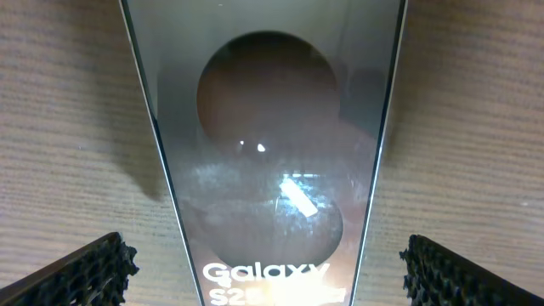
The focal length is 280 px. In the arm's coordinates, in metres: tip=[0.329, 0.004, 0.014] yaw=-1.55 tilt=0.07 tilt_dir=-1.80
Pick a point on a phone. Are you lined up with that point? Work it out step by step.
Phone: pixel (267, 72)
Where the gripper would land: (268, 215)
Offset right in the picture ≈ 0.000 m
Offset up in the picture ≈ 0.056 m
Picture right, in the arm's axes = (cos(yaw), sin(yaw)) = (cos(-1.55), sin(-1.55)) = (0.021, -1.000)
Picture up, in the arm's axes = (-sin(yaw), cos(yaw)) = (1.000, 0.021)
Move = offset right × picture right + offset up × picture up = 0.000 × (0.021, -1.000) + 0.056 × (1.000, 0.021) = (0.056, 0.001) m
Target = tip + move = (0.329, 0.004) + (0.056, 0.001) = (0.385, 0.005) m
Length of the move = √(0.056² + 0.001²) = 0.056 m
Lined up (within 0.02 m)? 0.056 ≥ 0.02, so no
